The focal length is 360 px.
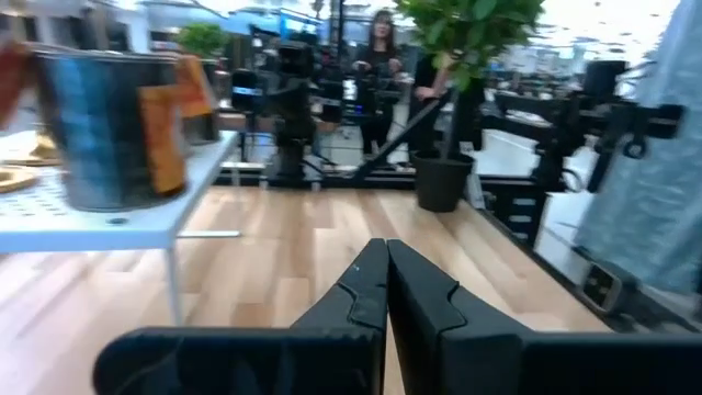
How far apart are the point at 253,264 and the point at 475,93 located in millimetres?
532

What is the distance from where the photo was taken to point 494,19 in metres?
0.582

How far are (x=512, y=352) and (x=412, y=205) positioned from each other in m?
0.602

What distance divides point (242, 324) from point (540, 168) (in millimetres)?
779

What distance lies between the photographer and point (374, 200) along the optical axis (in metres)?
0.648

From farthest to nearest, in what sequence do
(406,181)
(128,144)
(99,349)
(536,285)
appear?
(406,181) → (536,285) → (99,349) → (128,144)

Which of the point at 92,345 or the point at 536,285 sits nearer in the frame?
the point at 92,345

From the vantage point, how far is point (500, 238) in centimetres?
52.6

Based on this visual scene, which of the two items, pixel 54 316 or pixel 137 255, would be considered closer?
pixel 54 316

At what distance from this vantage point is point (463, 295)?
71 mm

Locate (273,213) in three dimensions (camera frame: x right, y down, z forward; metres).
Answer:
(-0.129, 0.021, 0.575)

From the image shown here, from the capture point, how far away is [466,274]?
0.429 m

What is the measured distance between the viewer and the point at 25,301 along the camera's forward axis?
349mm

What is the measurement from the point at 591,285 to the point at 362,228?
0.980ft

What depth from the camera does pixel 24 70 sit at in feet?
0.632

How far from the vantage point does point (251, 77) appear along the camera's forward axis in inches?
21.93

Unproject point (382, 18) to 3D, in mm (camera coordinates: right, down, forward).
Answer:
(157, -989, 1915)
